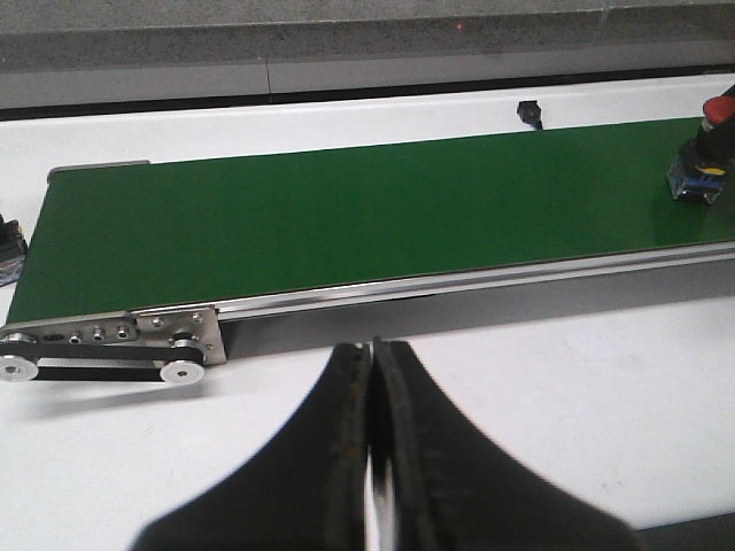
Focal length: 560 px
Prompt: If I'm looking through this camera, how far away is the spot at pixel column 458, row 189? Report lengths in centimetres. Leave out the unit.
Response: 44.5

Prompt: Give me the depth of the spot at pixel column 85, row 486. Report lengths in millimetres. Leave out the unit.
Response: 353

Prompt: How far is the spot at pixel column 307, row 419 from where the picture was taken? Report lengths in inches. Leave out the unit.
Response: 3.3

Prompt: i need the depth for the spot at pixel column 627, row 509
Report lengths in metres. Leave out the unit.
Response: 0.349

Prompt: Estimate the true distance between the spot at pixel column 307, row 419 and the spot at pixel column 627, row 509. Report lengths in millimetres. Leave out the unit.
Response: 343

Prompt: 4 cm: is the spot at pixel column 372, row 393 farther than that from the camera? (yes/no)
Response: yes

